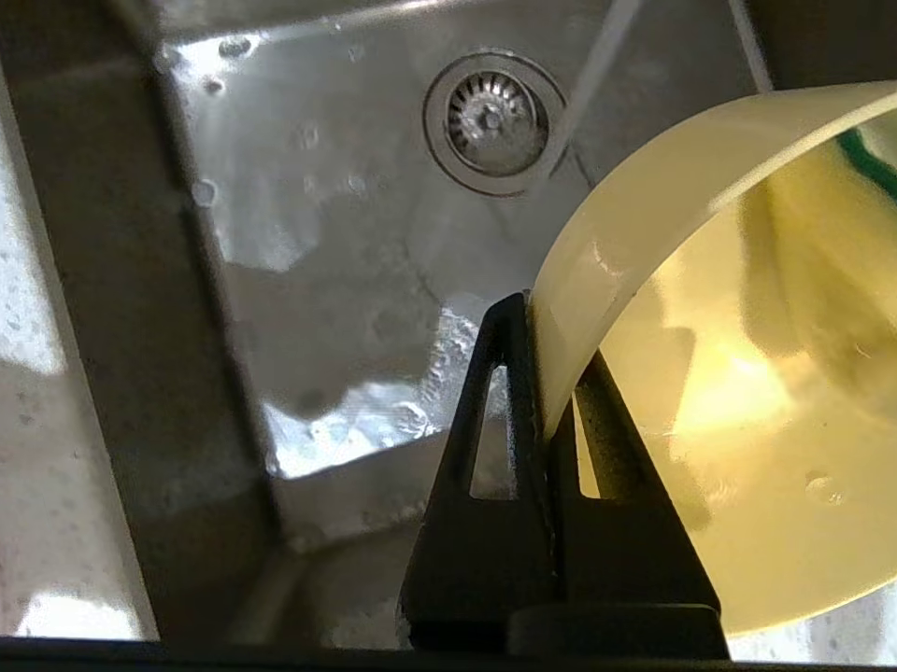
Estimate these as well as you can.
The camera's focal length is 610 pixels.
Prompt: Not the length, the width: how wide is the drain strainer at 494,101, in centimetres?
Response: 10.2 centimetres or so.

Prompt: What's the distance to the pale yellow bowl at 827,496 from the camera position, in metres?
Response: Around 0.160 metres.

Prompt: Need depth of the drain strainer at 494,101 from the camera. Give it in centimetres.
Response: Depth: 48.6 centimetres.

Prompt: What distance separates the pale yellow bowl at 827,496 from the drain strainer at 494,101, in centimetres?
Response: 41.0 centimetres or so.

